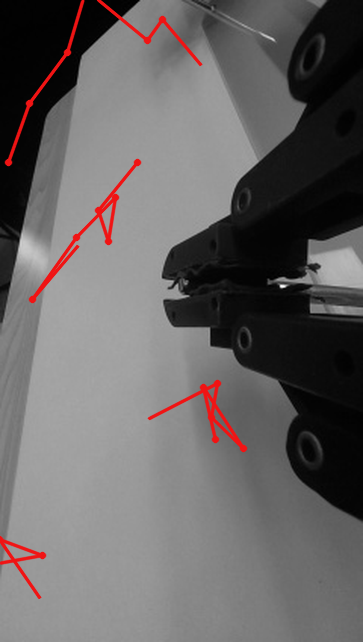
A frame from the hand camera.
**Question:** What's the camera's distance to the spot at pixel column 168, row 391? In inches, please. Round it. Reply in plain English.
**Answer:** Roughly 6 in.

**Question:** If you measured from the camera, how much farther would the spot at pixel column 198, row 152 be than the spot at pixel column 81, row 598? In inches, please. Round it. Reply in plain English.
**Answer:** The spot at pixel column 198, row 152 is farther by 3 in.

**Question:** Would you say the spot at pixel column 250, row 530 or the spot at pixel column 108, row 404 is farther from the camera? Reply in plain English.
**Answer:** I'd go with the spot at pixel column 108, row 404.

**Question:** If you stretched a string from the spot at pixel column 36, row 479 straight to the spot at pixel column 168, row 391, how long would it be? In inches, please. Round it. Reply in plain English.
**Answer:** About 3 in apart.

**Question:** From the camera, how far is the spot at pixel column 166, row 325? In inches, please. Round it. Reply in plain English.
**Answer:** Its depth is about 7 in.

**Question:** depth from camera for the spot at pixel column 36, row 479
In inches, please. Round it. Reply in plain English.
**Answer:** It's 7 in away.

